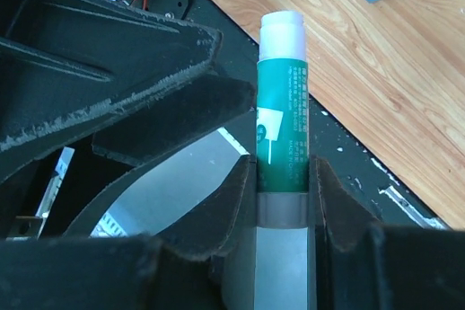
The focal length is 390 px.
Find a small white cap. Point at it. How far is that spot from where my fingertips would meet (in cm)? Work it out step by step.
Where the fingertips would meet: pixel (266, 160), depth ≈ 14.9 cm
Small white cap: pixel (281, 32), depth ≈ 14.1 cm
Ahead = object depth − fingertip depth = 14.1 − 14.9 = -0.8 cm
Right of the fingertips ≈ 0.6 cm
Down from the fingertips ≈ -4.7 cm
Distance = √(ahead² + right² + down²) = √((-0.8)² + 0.6² + (-4.7)²) = 4.8 cm
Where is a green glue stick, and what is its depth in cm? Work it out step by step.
Pixel: (281, 66)
Edges: (282, 12), (282, 227)
Size in the image = 227 − 12 = 215 px
True size ≈ 7.6 cm
Distance from the camera = focal length × true size / size in the image = 390 × 7.6 / 215 = 13.8 cm
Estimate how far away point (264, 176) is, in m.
0.131
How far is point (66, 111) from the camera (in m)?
0.122
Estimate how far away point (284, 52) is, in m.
0.139
